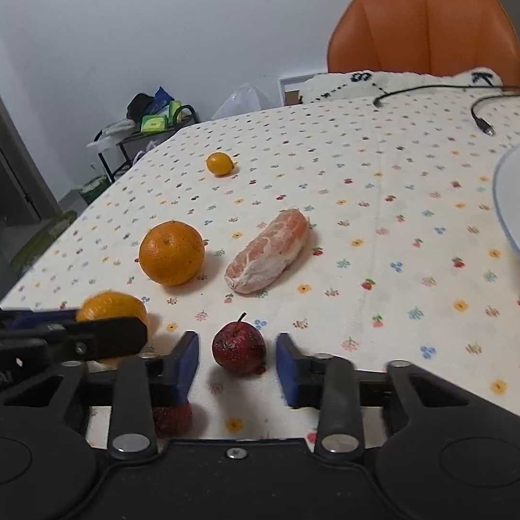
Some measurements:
The small red fruit near (238, 344) is approximately 25 mm in width.
